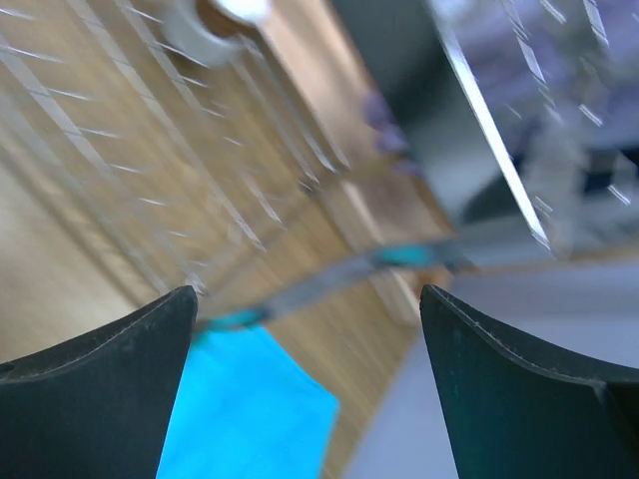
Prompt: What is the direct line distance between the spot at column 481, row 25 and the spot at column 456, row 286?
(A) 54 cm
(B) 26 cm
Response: A

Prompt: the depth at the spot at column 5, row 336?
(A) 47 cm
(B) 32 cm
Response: B

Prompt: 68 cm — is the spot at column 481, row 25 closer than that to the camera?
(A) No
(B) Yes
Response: B

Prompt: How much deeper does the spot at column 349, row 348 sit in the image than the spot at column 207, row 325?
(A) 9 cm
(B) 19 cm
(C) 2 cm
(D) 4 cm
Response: B

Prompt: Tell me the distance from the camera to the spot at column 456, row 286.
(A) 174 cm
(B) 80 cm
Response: B

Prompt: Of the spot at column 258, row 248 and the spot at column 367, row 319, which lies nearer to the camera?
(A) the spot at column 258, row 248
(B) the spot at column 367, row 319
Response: A

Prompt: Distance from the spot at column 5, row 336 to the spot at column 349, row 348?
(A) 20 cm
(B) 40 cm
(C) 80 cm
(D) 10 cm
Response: B

